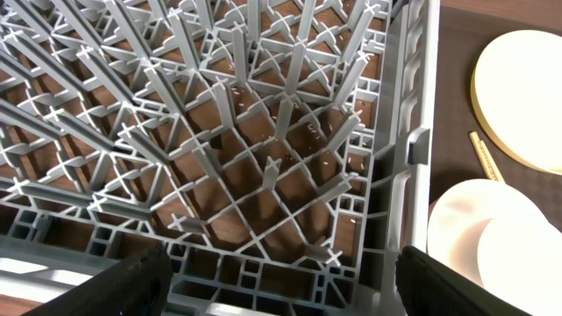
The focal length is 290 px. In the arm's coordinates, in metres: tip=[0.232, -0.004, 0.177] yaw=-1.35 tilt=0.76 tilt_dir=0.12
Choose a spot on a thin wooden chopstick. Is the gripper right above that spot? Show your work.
Thin wooden chopstick: at (488, 165)
Going straight down, the gripper lands at: (262, 251)
Offset right in the image ≈ 0.244 m
Offset up in the image ≈ 0.091 m
Image right, in the arm's axes = (cos(yaw), sin(yaw)) = (cos(-1.35), sin(-1.35)) = (0.219, -0.976)
Image up, in the arm's axes = (-sin(yaw), cos(yaw)) = (0.976, 0.219)
Move = offset right · image right + offset up · image up = 0.244 · (0.219, -0.976) + 0.091 · (0.976, 0.219) = (0.142, -0.218) m
Target = tip + move = (0.232, -0.004) + (0.142, -0.218) = (0.374, -0.222) m
Length of the move = √(0.142² + (-0.218)²) = 0.260 m
Lined up (within 0.02 m)? 0.260 ≥ 0.02, so no
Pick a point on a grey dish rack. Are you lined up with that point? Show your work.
Grey dish rack: at (47, 26)
Going straight down, the gripper lands at: (262, 251)
Offset right in the image ≈ -0.237 m
Offset up in the image ≈ 0.227 m
Image right, in the arm's axes = (cos(yaw), sin(yaw)) = (cos(-1.35), sin(-1.35)) = (0.219, -0.976)
Image up, in the arm's axes = (-sin(yaw), cos(yaw)) = (0.976, 0.219)
Move = offset right · image right + offset up · image up = -0.237 · (0.219, -0.976) + 0.227 · (0.976, 0.219) = (0.170, 0.281) m
Target = tip + move = (0.232, -0.004) + (0.170, 0.281) = (0.402, 0.277) m
Length of the move = √(0.170² + 0.281²) = 0.328 m
Lined up (within 0.02 m)? 0.328 ≥ 0.02, so no
